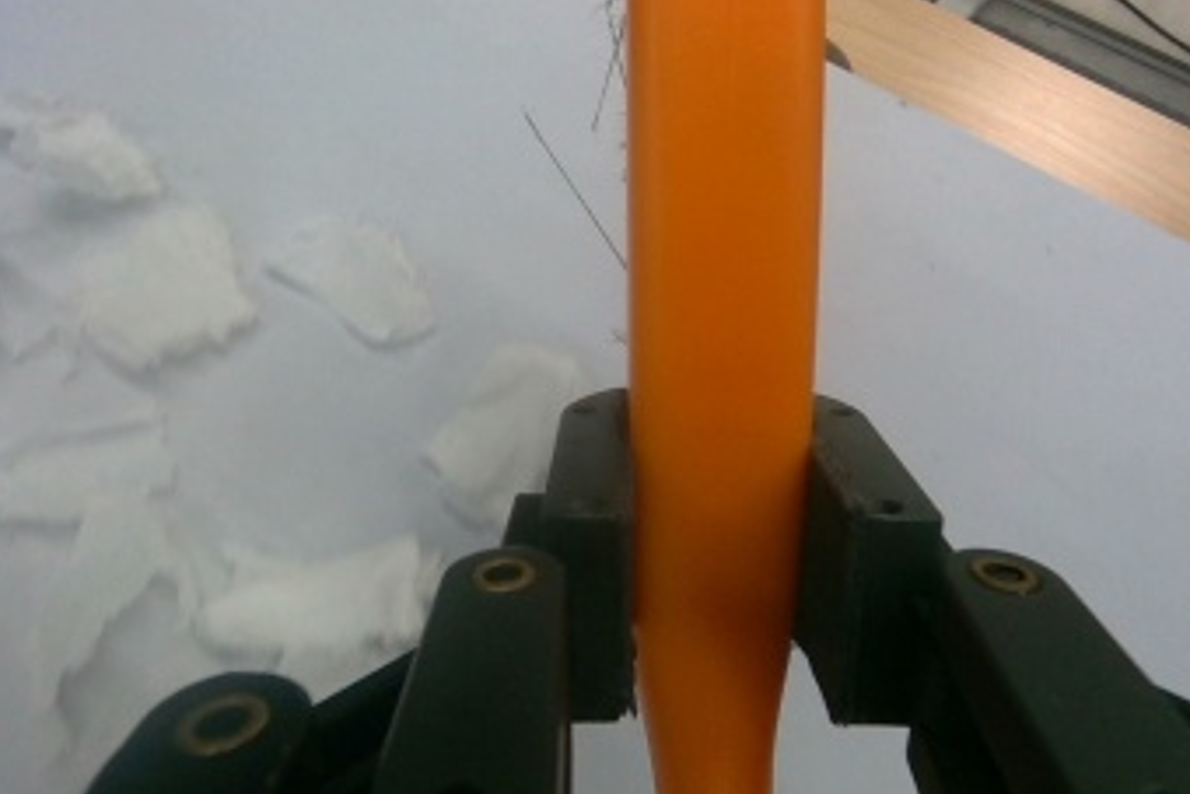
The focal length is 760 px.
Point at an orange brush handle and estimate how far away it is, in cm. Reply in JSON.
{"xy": [726, 47], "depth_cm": 8.0}
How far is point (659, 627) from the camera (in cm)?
9.3
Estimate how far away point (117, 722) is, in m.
0.180
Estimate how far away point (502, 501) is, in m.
0.212
